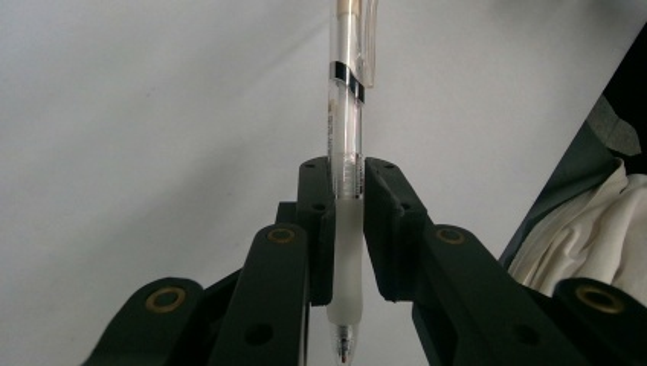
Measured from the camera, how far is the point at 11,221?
0.116 metres

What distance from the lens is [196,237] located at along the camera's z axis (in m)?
0.138

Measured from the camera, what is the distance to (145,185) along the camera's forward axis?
13.3 centimetres

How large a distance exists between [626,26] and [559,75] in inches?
4.35

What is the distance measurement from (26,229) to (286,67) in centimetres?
12.2

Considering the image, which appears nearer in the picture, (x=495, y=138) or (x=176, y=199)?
(x=176, y=199)

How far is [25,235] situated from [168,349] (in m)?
0.107

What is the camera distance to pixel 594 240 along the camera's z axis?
25.0cm

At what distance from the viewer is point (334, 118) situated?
3.71 inches

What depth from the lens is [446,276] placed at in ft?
0.206

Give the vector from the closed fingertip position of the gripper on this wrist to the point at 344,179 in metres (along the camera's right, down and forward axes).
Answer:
(-0.004, -0.003, -0.016)

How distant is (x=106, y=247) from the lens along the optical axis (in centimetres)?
12.6

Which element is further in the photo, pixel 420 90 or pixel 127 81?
pixel 420 90

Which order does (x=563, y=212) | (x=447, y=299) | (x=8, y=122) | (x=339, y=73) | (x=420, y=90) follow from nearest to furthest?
(x=447, y=299) < (x=339, y=73) < (x=8, y=122) < (x=420, y=90) < (x=563, y=212)

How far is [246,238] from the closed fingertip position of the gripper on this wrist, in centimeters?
6.1

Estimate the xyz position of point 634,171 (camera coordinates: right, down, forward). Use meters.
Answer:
(0.340, -0.013, 0.360)

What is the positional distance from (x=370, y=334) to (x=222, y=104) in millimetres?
132

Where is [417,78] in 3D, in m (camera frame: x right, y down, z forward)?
(0.055, -0.061, 0.193)

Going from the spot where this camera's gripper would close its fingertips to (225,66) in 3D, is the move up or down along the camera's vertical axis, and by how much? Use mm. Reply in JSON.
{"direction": "up", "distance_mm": 55}

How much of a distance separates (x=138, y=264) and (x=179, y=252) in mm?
15

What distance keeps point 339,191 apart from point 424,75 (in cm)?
13.1

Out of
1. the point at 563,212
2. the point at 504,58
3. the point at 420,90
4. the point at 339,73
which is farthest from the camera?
the point at 563,212

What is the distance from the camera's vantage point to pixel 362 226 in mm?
99

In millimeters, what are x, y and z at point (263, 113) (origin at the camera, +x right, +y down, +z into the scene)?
(-28, -33, 155)

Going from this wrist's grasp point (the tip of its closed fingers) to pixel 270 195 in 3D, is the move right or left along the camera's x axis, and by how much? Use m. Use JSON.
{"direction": "left", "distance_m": 0.034}

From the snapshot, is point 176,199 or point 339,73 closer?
point 339,73

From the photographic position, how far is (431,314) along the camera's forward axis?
7.2cm
